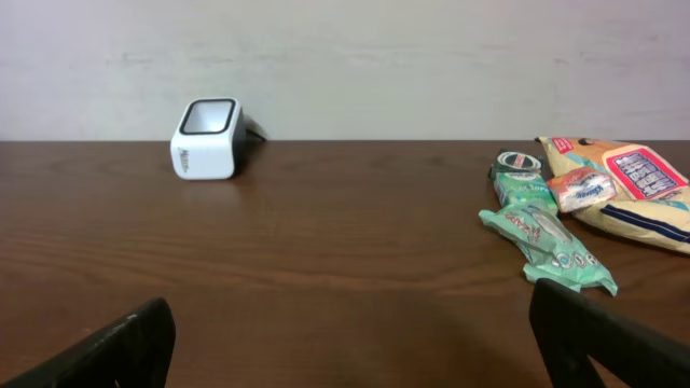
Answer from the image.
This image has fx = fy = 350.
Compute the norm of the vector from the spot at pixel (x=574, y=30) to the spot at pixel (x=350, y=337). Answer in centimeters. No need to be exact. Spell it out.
Fifty-six centimetres.
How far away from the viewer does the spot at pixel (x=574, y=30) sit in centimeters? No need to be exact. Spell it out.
Fifty-three centimetres.
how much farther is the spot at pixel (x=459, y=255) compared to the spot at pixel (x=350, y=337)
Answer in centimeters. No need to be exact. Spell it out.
Eight centimetres.
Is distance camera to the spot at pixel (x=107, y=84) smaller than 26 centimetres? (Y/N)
N.
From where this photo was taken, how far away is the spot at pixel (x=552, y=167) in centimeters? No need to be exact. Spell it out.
Forty-seven centimetres.
